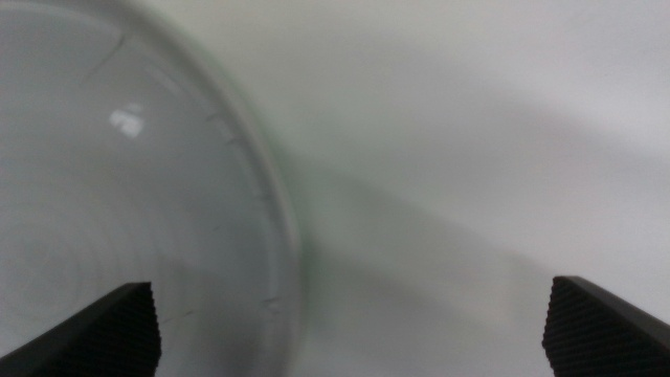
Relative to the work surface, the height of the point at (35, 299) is 0.000 m.
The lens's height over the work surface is 0.141 m.
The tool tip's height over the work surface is 0.028 m.
